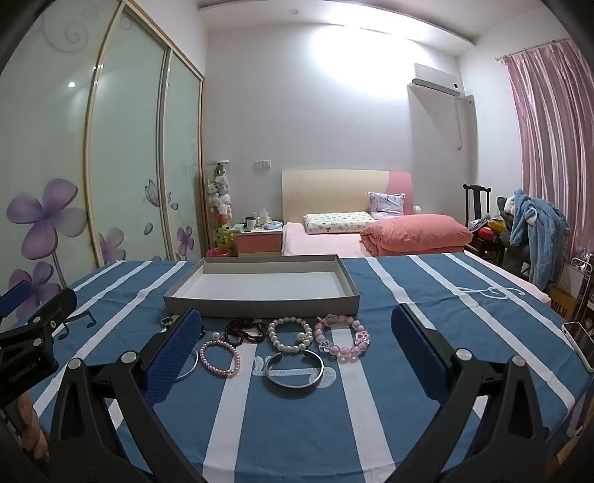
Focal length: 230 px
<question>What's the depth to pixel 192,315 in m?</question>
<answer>0.10</answer>
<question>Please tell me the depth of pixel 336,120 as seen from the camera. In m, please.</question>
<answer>2.24</answer>
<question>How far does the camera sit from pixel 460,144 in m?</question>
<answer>2.30</answer>
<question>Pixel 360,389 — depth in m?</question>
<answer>0.20</answer>
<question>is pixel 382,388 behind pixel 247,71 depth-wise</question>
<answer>no</answer>
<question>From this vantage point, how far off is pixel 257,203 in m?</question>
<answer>2.43</answer>
